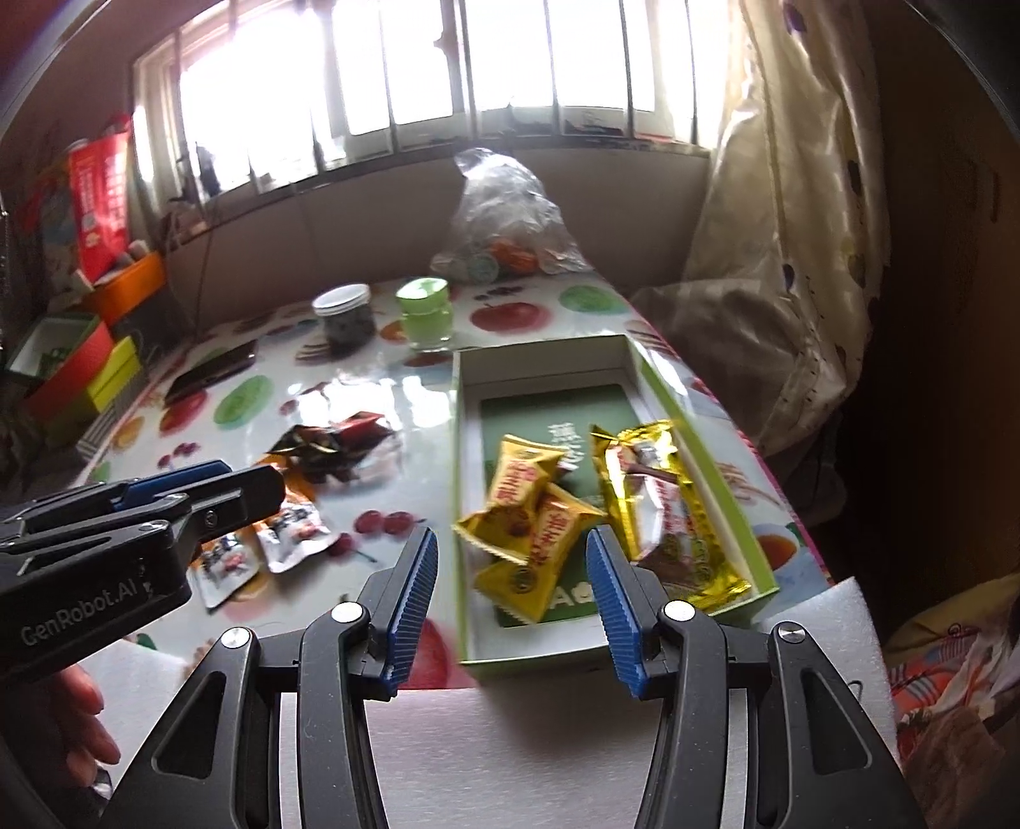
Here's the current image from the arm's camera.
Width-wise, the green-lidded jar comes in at 5.4 centimeters.
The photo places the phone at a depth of 44.0 centimeters.
